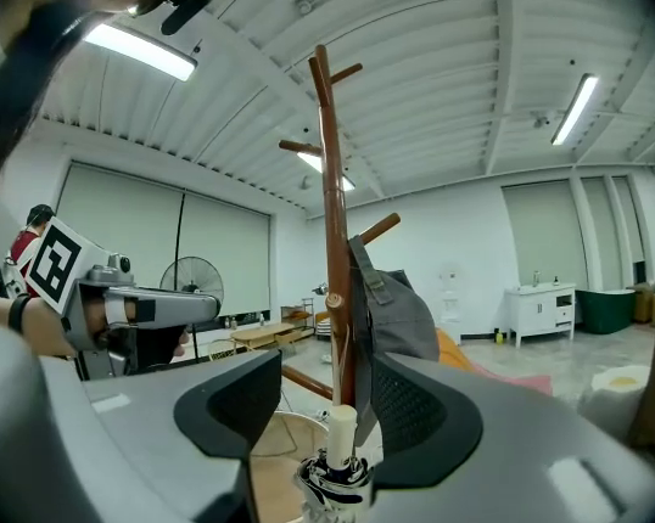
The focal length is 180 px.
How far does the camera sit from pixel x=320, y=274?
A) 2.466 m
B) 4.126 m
B) 4.126 m

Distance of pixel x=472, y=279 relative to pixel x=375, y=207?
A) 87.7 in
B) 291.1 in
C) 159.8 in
A) 87.7 in

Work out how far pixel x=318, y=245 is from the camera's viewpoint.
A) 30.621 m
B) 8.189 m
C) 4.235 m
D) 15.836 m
C) 4.235 m

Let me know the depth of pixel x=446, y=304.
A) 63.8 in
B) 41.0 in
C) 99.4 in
C) 99.4 in

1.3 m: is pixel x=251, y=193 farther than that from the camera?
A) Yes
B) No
A) Yes

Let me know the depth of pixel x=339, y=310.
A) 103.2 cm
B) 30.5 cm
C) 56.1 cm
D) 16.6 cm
D) 16.6 cm

